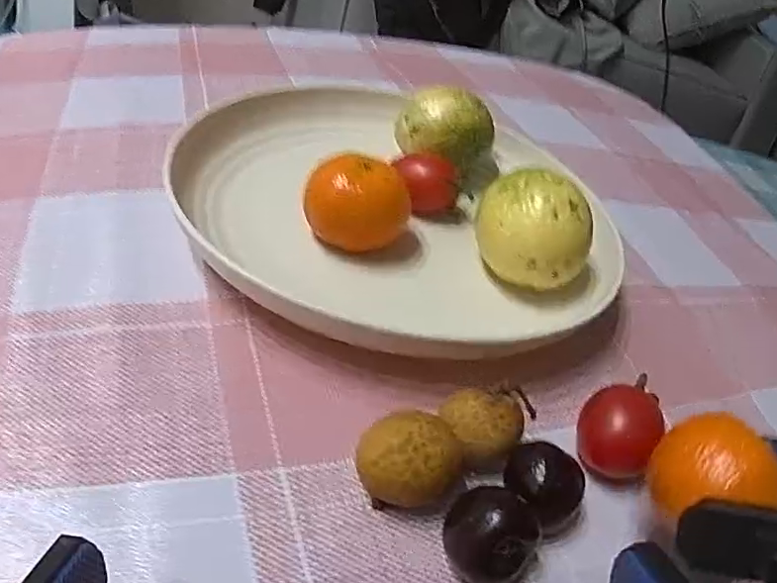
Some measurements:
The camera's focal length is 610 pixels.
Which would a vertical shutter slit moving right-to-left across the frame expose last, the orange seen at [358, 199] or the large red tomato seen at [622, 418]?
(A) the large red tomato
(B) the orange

B

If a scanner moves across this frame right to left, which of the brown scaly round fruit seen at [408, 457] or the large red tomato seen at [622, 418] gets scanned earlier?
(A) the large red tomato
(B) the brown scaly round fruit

A

